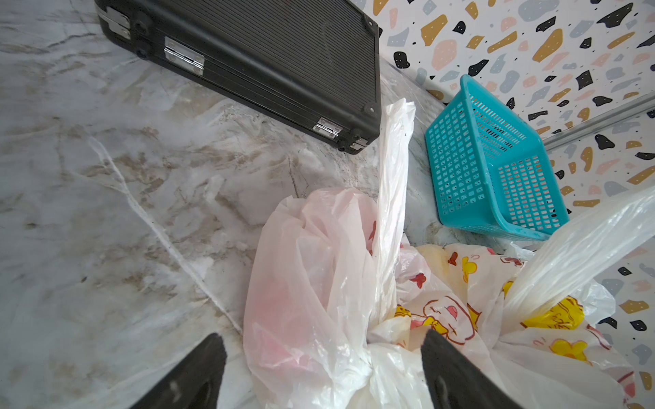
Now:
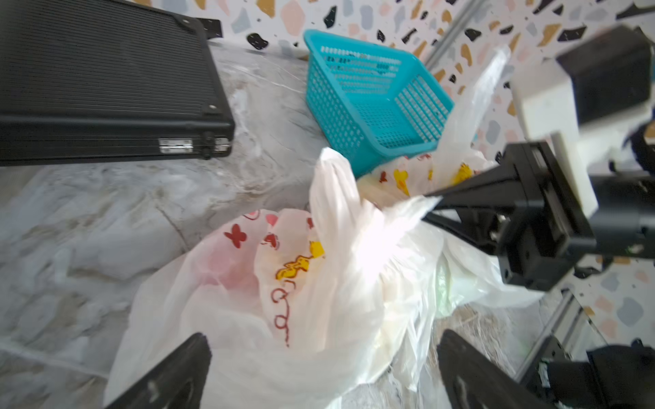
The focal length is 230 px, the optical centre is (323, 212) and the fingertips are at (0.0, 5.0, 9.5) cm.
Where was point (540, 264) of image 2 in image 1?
out of view
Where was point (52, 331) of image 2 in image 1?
[192, 240]
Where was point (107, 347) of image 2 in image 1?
[223, 277]
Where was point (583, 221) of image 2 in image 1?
out of view
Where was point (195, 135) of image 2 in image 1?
[347, 127]
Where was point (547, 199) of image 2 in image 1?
out of view
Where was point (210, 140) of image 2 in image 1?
[356, 137]
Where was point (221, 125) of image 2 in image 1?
[372, 129]
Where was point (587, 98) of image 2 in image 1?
out of view
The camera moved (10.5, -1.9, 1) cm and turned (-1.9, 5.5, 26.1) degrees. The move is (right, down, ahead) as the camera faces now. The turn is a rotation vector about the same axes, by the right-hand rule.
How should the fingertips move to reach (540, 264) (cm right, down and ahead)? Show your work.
In image 1: out of view, so can't triangulate
Depth by eye ~ 15.7 cm
Right of the camera ~ 14.9 cm
Down from the camera ~ 3.3 cm
From the fingertips = (right, down, depth) - fingertips = (14.9, 3.3, 15.7) - (0.0, 5.0, 9.5) = (14.9, -1.7, 6.2) cm
Between the fingers? no
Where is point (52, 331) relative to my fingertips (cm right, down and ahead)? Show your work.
In image 1: (192, 240)
Lens distortion: small
Corrected for the turn = (192, 240) rotated by (1.9, -5.5, -26.1) degrees = (189, 296)
Disparity in x = 189 - 52 = 137 px
Pixels from centre = 189 - 323 = -134 px
Depth = (focal length * move right - pixels from centre * move ahead) / disparity = (230 * 10.5 - (-134) * 1) / 137 = (2415 - (-134)) / 137 = 2549 / 137 = 18.6 cm
Right of the camera ~ -22.1 cm
Down from the camera ~ 9.0 cm
From the fingertips = (right, down, depth) - fingertips = (-22.1, 9.0, 18.6) - (0.0, 5.0, 9.5) = (-22.1, 4.0, 9.1) cm
Between the fingers? no
